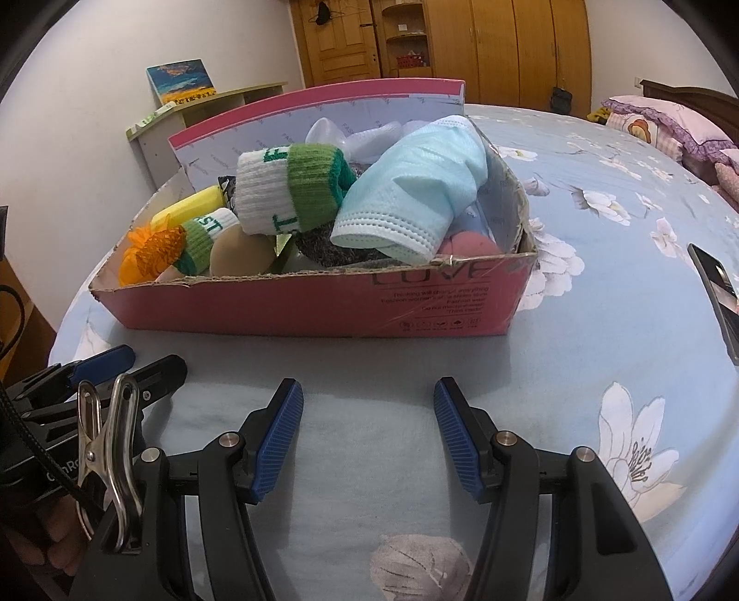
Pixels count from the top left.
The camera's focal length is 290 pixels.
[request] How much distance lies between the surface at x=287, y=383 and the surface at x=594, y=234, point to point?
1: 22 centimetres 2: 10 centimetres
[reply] 1
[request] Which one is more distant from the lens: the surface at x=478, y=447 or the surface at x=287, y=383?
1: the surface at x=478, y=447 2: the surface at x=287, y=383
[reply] 2
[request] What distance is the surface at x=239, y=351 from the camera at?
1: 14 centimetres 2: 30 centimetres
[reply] 1
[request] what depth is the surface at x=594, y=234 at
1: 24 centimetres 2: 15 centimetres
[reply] 2
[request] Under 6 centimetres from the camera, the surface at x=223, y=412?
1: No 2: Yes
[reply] 1
